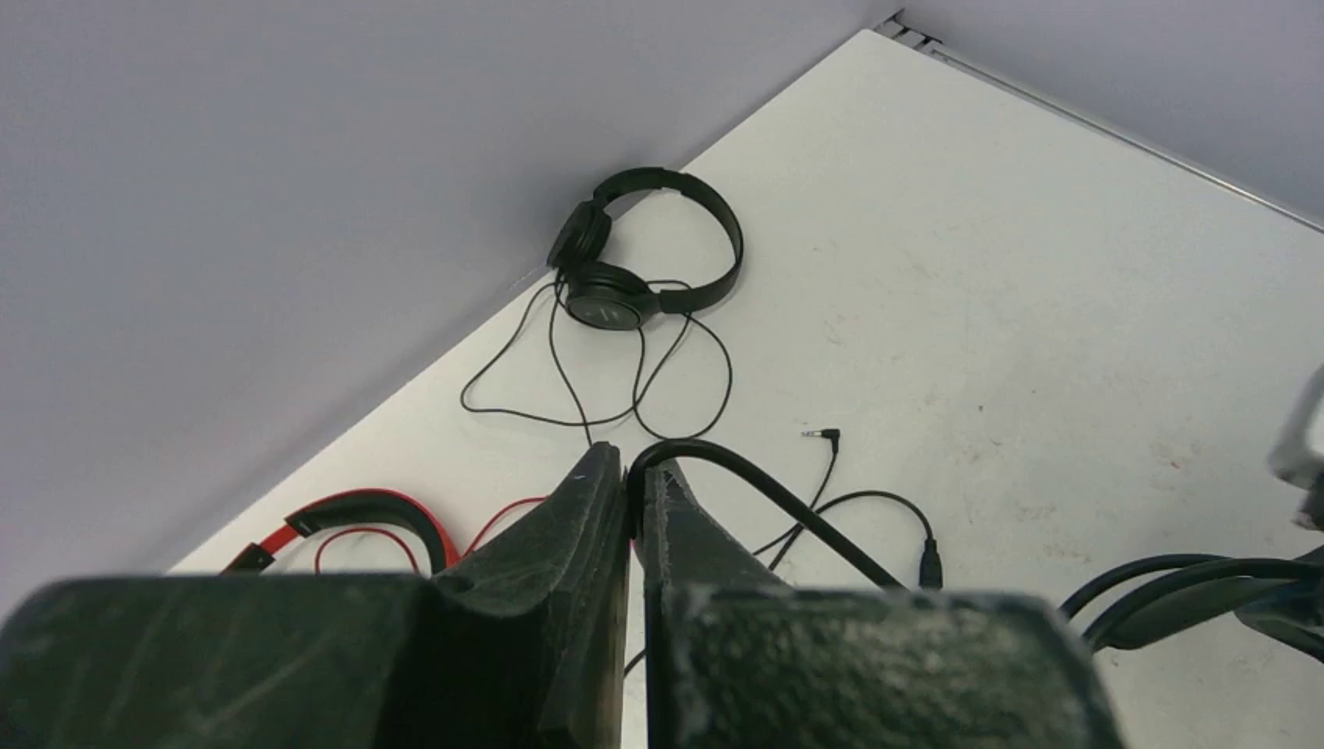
Does a push to the right in the image carry the red headphones @ 361,506 toward or away from the earcup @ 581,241? Toward
Viewed from the camera, which direction does the red headphones @ 361,506 move if it trades places with the earcup: right or left? Right
